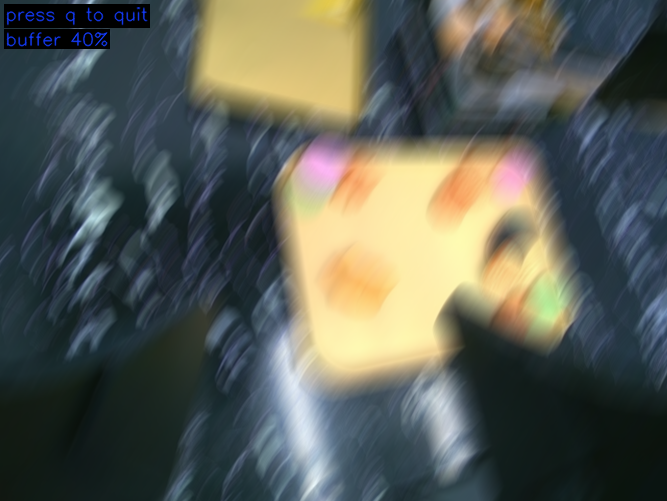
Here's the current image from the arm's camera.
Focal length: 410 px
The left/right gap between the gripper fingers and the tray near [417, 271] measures 8.4 cm to the right.
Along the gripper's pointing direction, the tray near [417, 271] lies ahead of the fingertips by 17.2 cm.
